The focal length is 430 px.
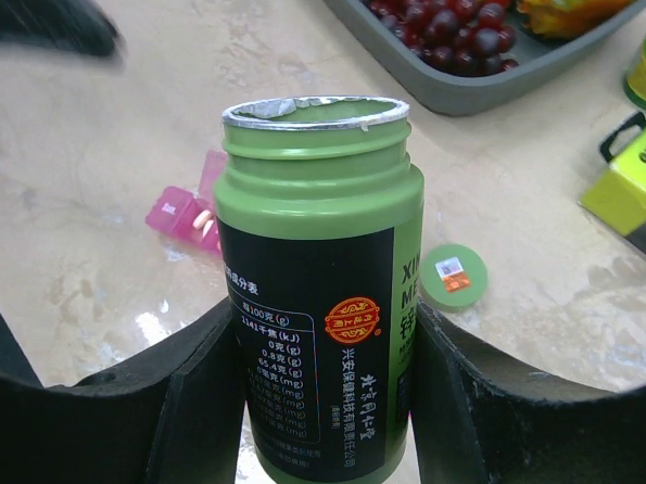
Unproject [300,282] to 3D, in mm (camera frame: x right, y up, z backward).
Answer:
(-5, -8, -87)

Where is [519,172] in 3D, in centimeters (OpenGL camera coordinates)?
(16.8, 6.0, -36.2)

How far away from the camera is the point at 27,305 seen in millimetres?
360

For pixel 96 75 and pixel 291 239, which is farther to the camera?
pixel 96 75

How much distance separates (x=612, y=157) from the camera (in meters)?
0.33

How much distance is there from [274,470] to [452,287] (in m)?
0.22

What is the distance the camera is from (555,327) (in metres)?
0.31

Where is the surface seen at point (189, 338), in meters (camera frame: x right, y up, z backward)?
(-0.031, -0.022, -0.099)

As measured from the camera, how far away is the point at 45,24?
127mm

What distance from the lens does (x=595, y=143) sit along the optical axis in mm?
365

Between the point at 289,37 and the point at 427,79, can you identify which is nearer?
the point at 427,79

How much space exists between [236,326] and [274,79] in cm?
36.8

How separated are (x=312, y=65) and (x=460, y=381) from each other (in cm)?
40.5

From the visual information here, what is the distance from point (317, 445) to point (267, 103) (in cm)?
8.6

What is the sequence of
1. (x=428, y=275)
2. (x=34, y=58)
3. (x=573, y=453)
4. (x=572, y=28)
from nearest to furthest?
(x=573, y=453)
(x=428, y=275)
(x=572, y=28)
(x=34, y=58)

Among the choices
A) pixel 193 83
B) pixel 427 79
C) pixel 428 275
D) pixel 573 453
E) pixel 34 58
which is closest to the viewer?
pixel 573 453

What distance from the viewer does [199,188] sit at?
38.5 centimetres

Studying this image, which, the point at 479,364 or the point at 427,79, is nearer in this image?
the point at 479,364

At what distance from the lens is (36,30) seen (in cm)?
12.8

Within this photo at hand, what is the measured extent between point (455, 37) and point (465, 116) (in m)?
0.07

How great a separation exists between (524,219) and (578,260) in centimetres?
5.1

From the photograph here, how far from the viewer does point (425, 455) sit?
0.375ft

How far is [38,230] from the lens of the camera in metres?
0.39
